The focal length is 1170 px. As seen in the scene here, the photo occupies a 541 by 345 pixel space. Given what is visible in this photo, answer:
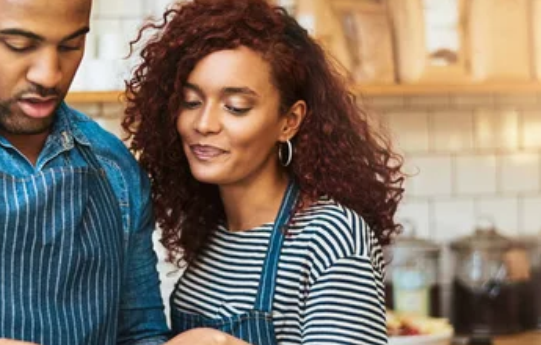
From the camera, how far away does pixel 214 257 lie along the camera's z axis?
2012mm

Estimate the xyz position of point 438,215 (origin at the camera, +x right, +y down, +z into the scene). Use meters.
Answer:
(0.56, 0.14, 3.93)

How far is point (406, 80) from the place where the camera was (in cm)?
362

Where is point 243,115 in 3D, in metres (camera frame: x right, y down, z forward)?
(-0.04, -0.09, 1.92)

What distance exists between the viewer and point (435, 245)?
3.73 meters

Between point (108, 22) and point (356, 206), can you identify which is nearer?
point (356, 206)

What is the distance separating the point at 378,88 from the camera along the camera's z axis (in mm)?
3529

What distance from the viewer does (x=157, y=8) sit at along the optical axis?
3.34 metres

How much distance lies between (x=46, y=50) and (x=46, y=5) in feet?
0.21

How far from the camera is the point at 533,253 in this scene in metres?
3.85

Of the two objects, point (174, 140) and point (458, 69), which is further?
point (458, 69)

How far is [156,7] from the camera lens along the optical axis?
3.37 meters

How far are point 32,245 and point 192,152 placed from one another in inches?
13.9

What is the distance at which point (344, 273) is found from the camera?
5.97ft

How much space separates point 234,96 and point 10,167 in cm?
40

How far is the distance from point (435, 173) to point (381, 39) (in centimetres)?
57

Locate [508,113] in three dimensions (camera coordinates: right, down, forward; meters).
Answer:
(0.81, -0.20, 4.07)

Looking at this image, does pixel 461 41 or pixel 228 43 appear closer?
pixel 228 43

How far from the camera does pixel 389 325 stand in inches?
134

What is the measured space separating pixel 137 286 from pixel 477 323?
1999mm

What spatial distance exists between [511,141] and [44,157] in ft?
8.50
